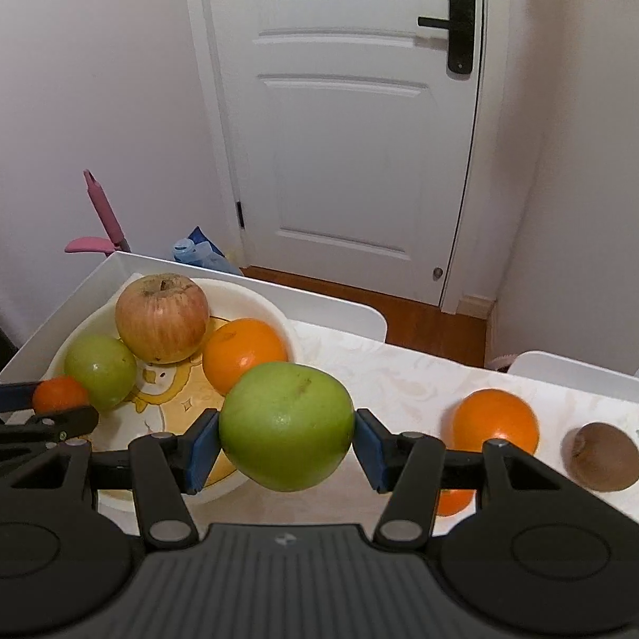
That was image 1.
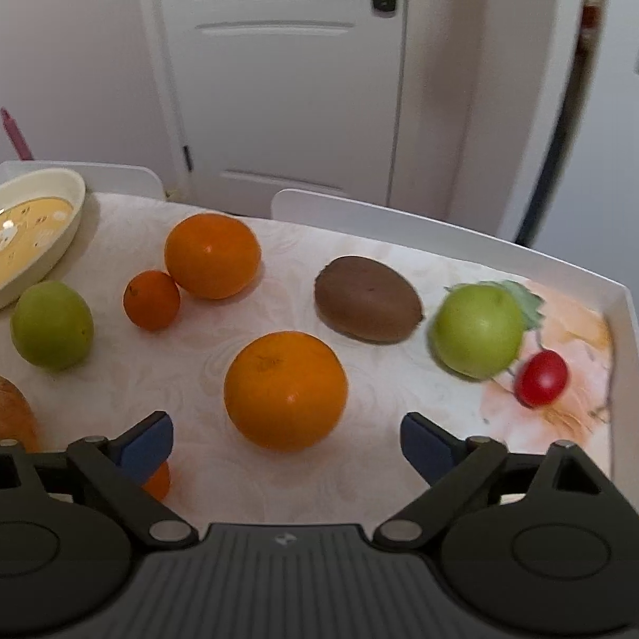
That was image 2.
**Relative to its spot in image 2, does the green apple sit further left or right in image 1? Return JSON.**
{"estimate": "left"}

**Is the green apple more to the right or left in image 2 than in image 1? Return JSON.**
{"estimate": "right"}

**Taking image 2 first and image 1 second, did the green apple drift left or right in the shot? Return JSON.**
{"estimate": "left"}

